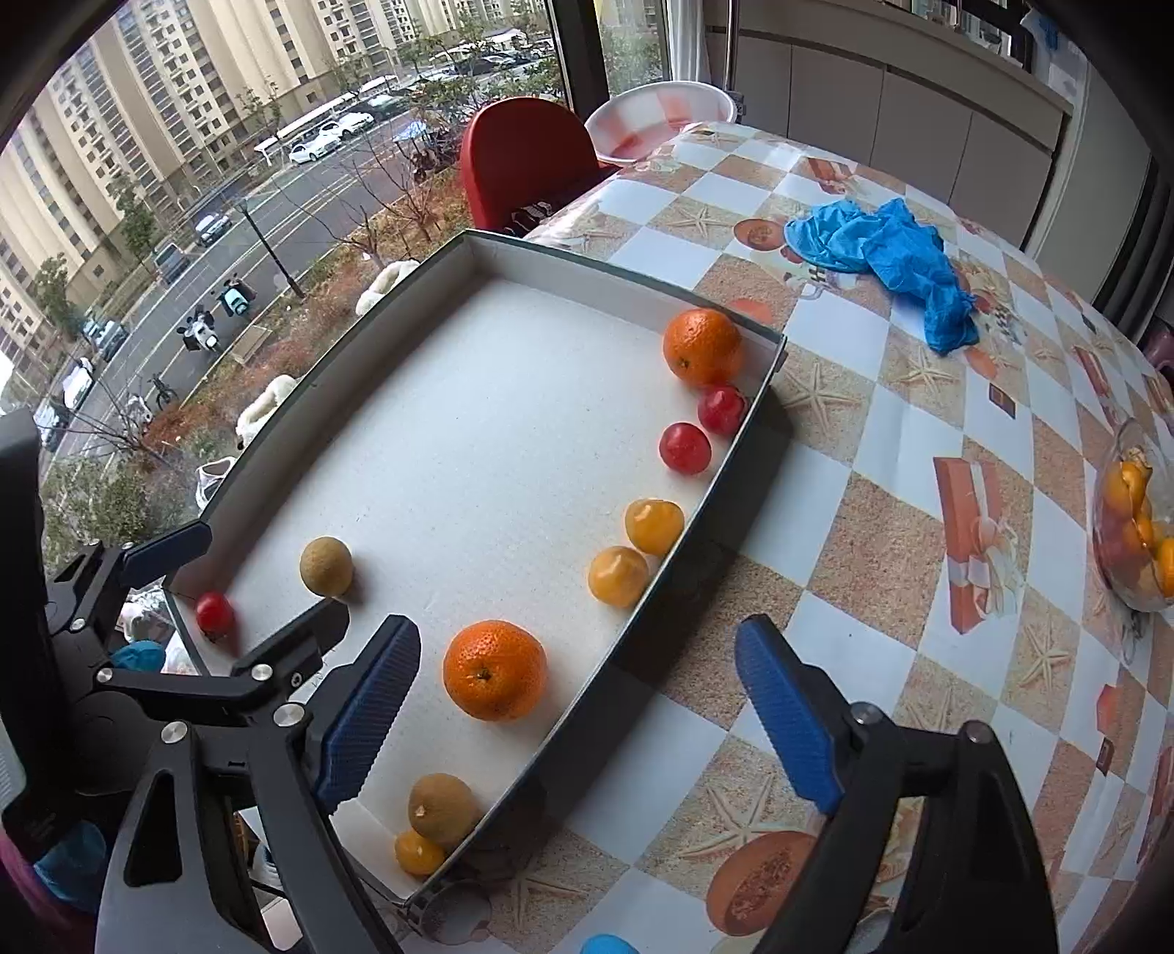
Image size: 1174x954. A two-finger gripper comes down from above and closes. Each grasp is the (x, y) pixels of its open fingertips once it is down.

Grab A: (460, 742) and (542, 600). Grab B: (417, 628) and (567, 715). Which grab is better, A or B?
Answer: A

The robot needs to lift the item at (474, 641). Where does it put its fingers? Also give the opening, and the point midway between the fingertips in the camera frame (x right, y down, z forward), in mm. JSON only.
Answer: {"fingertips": [[490, 748], [519, 601]], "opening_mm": 59, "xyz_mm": [-27, 65, 160]}

